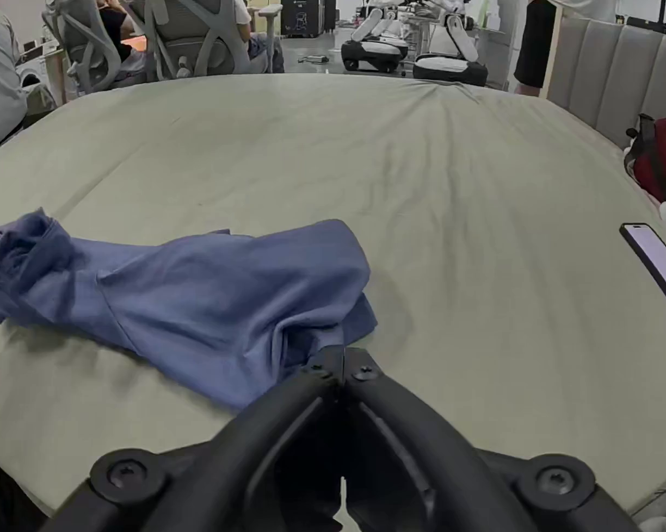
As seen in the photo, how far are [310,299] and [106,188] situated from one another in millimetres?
398

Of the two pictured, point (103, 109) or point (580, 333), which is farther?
point (103, 109)

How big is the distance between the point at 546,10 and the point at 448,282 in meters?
1.44

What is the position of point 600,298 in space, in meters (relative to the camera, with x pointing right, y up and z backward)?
(0.274, -0.047, -0.242)

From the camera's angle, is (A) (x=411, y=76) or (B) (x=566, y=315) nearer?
(B) (x=566, y=315)

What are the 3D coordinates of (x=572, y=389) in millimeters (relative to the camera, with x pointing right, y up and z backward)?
(182, -106, -184)

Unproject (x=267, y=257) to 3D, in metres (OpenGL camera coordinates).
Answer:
(-0.042, 0.005, -0.198)

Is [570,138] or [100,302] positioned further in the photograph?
[570,138]

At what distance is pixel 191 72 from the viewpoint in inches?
38.96

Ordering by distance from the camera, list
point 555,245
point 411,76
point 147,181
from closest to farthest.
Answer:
1. point 555,245
2. point 147,181
3. point 411,76

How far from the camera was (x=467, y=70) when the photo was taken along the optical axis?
7.089 ft

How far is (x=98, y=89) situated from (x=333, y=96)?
57.26 inches

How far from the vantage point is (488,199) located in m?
0.36

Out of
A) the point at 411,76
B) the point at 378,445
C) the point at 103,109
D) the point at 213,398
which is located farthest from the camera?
the point at 411,76

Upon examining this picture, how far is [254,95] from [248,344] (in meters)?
0.72

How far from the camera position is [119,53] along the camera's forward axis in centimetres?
114.2

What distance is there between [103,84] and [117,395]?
1776mm

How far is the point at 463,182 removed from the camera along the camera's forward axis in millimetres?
392

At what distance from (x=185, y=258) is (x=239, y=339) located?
66mm

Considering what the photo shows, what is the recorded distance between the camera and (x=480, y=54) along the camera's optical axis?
252.8 centimetres

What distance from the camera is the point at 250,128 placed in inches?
20.74

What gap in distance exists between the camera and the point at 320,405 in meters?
0.08

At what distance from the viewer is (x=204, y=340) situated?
0.610 feet
